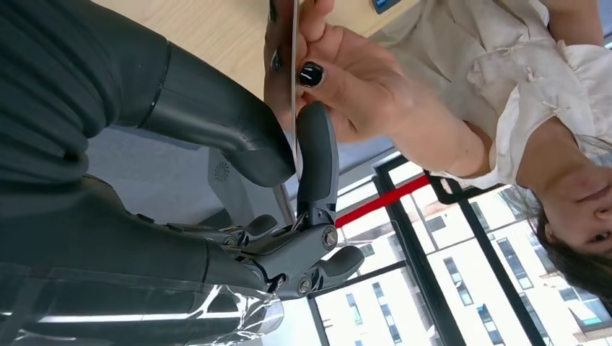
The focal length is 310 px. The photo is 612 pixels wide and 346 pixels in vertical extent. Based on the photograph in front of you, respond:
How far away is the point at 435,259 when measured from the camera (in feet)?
10.58

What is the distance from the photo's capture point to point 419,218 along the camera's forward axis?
3.44 metres

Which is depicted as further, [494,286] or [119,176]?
[494,286]

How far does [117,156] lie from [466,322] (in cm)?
324.6

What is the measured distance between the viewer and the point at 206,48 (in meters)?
0.47

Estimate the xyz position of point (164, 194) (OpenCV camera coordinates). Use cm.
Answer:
(-116.0, 14.7, 256.3)

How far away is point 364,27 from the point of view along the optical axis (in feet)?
1.78

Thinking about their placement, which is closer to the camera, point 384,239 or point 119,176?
point 119,176

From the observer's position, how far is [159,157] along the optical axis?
6.742ft

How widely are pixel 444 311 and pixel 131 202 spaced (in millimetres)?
2995

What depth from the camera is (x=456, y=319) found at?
116.65 inches

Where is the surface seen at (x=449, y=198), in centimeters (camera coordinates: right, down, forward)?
(50.8, 7.5, 108.7)

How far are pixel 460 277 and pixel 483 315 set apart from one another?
0.37m

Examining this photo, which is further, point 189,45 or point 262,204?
point 262,204

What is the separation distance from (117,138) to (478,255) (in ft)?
10.63

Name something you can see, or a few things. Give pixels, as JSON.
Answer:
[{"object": "card", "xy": [294, 87]}]

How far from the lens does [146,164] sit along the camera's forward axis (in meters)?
2.07

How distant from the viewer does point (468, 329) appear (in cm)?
289.7
